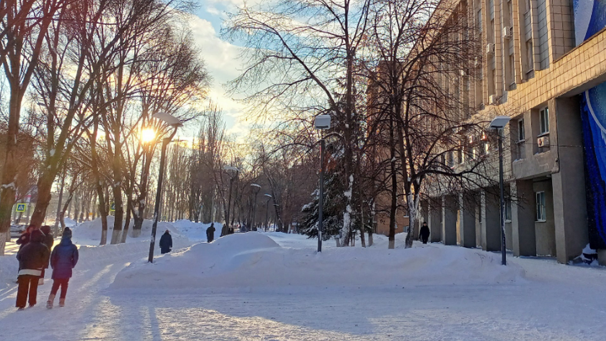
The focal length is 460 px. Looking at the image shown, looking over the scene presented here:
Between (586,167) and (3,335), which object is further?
(586,167)

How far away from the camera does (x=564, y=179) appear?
17384 mm

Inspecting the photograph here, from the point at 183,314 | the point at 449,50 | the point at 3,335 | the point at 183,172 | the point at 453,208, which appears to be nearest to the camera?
the point at 3,335

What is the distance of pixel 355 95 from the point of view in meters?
16.4

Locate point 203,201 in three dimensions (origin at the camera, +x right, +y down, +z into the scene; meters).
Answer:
(-14.37, 4.45, 66.60)

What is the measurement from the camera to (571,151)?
1748 cm

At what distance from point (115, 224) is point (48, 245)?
13.8 m

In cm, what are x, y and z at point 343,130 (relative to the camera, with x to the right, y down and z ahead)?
(140, -140, 1578)

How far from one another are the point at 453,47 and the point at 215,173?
32.8 metres

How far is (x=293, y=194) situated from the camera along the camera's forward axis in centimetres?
5822

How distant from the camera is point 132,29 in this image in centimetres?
1790

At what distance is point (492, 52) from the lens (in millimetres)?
24073

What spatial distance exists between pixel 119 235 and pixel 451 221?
2227 cm

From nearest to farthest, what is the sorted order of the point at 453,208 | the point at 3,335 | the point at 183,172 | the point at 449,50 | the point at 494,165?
the point at 3,335
the point at 449,50
the point at 453,208
the point at 494,165
the point at 183,172

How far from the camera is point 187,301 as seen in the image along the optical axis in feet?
30.4

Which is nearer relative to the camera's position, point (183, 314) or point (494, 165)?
point (183, 314)

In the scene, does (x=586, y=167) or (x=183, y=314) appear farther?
(x=586, y=167)

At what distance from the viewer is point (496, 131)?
49.8 feet

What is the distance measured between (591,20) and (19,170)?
78.7 ft

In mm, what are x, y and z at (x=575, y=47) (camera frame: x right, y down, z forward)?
(9946, -4478, 16513)

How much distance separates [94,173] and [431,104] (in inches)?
712

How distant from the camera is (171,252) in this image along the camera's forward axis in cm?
1327

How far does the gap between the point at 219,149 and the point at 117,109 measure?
75.7 ft
